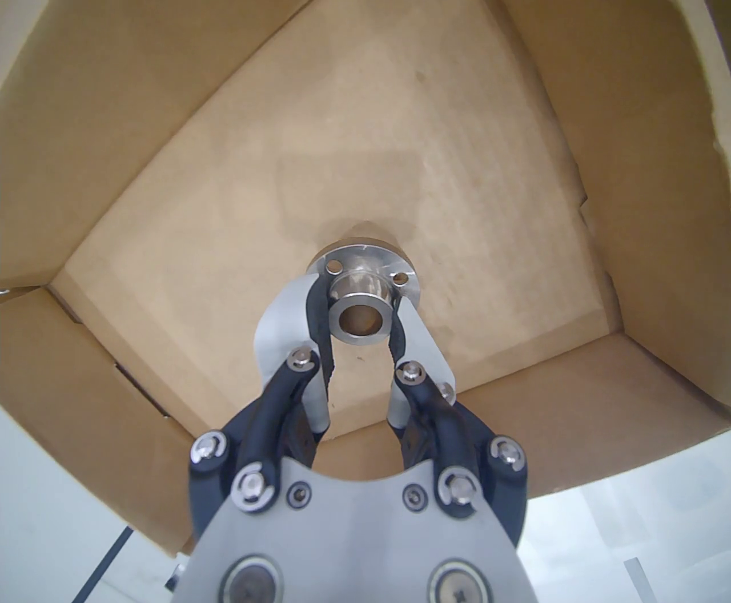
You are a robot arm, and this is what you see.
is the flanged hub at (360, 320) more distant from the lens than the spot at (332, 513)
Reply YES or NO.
YES
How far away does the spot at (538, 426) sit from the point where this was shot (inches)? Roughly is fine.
5
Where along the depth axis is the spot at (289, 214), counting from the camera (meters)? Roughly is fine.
0.14
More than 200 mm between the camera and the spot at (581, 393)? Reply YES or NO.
NO
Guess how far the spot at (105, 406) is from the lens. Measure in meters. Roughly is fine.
0.18
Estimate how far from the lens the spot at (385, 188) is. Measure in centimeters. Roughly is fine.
13
